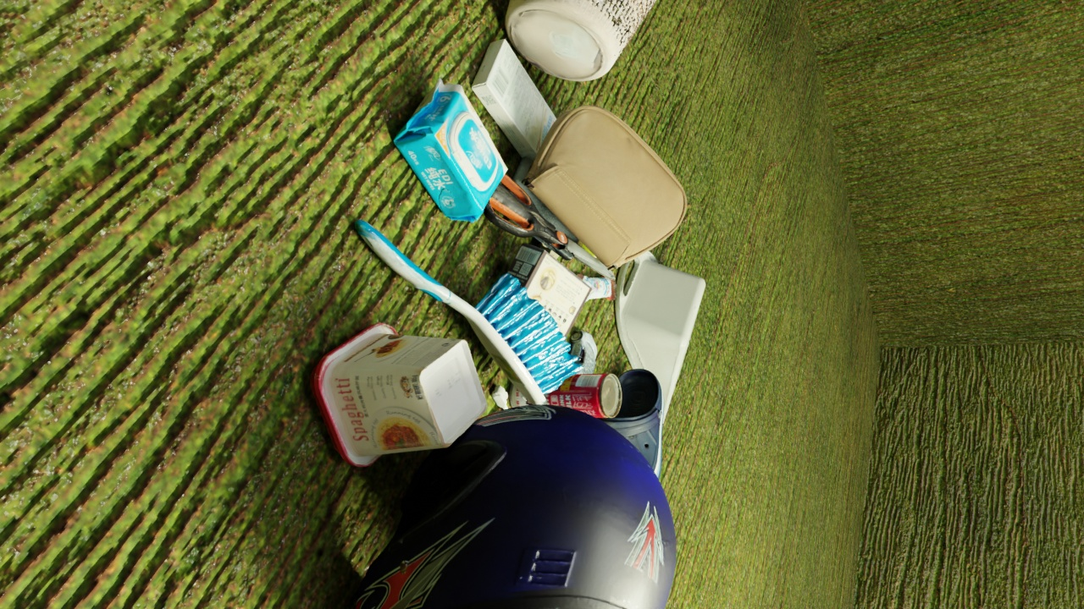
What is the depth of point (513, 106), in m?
0.997
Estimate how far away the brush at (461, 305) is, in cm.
84.6
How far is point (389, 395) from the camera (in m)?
0.664
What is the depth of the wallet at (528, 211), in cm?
101.8
